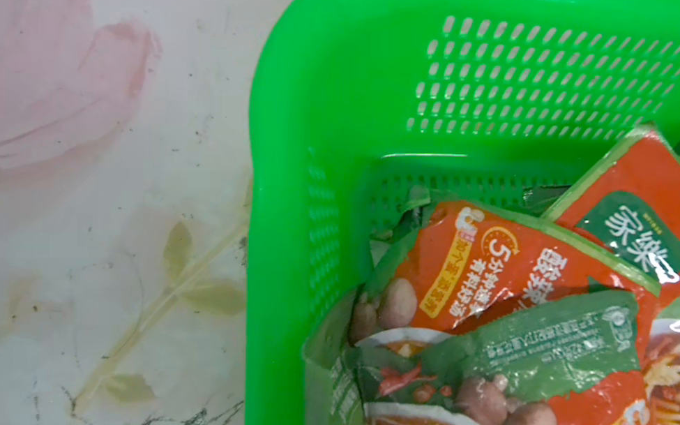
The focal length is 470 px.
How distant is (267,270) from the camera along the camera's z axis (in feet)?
0.459

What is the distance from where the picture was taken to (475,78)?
209mm

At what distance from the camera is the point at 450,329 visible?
0.178 meters

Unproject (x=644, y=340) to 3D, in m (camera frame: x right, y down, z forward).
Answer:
(0.123, 0.048, 0.168)

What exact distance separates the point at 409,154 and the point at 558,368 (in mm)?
130

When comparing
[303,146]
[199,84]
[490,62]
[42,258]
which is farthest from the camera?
[199,84]

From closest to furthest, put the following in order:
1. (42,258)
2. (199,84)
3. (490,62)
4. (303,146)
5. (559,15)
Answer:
(303,146) → (559,15) → (490,62) → (42,258) → (199,84)

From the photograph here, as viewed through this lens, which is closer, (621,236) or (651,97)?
(621,236)

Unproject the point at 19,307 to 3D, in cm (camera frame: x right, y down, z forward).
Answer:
(-13.3, 3.9, 22.7)

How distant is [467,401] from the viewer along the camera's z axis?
0.162m

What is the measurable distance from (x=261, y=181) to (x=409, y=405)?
3.53 inches

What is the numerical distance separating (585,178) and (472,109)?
6.4cm

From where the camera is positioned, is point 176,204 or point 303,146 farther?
point 176,204

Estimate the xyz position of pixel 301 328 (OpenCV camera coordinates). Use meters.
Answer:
(-0.010, 0.032, 0.141)

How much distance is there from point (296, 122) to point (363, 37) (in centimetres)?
4.5

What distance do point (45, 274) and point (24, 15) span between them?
4.71 inches

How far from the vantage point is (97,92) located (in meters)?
0.254

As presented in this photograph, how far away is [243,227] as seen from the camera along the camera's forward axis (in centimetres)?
24.1

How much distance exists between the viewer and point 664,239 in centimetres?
18.1

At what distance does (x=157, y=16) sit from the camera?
26.7 centimetres

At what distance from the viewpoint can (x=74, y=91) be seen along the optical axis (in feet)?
0.831

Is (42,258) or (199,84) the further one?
(199,84)

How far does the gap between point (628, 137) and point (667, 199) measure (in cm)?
3.1
